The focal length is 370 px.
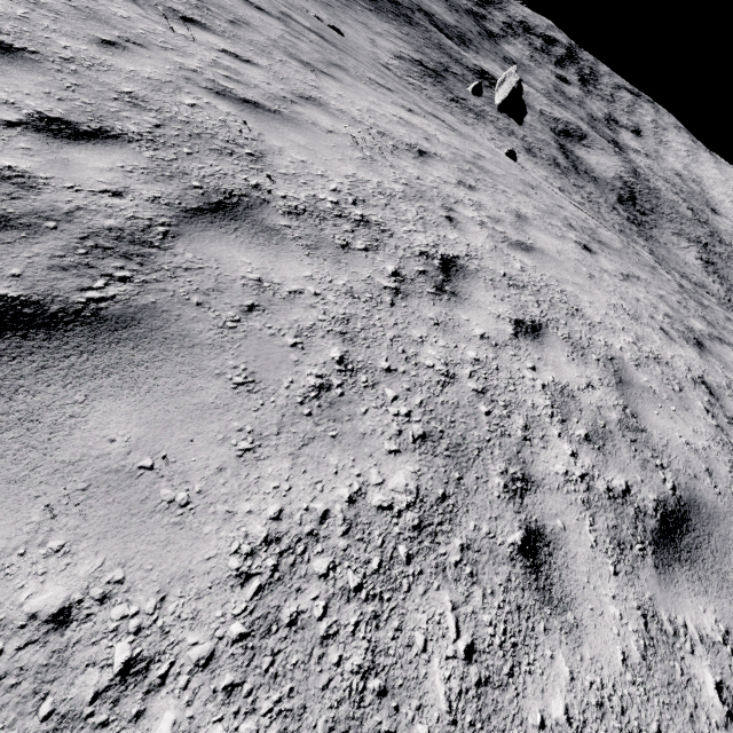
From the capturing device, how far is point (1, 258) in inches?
70.2

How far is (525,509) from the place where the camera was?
2137mm

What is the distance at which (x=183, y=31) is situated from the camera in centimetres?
514

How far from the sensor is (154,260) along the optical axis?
2.18 metres

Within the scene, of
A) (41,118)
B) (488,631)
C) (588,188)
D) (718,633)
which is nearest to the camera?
(488,631)

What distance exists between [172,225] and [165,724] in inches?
99.1

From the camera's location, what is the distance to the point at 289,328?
2283 millimetres

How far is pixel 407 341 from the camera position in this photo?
2703 mm

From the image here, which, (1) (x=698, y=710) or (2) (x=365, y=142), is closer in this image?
(1) (x=698, y=710)

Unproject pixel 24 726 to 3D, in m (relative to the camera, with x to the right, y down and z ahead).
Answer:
(-0.90, 0.94, 0.96)

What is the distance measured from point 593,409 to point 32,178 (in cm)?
437

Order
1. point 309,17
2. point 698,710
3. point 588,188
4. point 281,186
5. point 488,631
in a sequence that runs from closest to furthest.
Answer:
point 488,631 < point 698,710 < point 281,186 < point 309,17 < point 588,188

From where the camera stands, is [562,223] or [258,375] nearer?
[258,375]

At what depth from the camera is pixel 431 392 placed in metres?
2.46

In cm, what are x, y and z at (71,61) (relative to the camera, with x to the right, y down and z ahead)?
(-254, -263, 316)

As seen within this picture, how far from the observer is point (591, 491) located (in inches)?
97.3

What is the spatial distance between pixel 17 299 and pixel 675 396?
5671 millimetres

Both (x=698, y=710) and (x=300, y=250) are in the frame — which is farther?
(x=300, y=250)

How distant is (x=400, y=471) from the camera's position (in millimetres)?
1958

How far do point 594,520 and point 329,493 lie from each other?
176cm

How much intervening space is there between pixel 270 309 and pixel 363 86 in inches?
348

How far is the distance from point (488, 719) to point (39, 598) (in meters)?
1.61

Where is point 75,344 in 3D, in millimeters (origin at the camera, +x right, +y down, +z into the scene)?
(-1322, -101, 1662)
